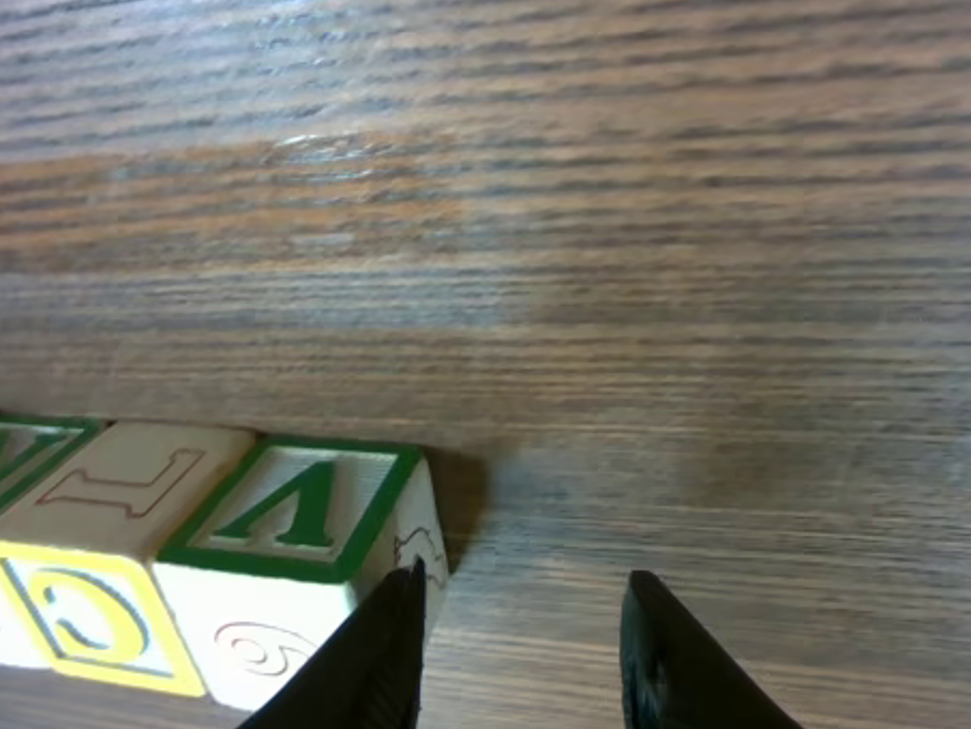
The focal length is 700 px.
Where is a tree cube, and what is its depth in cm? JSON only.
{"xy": [73, 541], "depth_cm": 9.3}
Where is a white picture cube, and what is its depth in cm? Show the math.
Location: (318, 519)
Endpoints: (173, 609), (434, 502)
Apparent size = √((434 − 173)² + (609 − 502)²) = 282 px
True size ≈ 3.9 cm
Depth = focal length × true size / apparent size = 700 × 3.9 / 282 = 9.7 cm
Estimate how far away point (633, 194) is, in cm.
8.4
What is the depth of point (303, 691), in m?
0.061
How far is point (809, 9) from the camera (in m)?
0.071
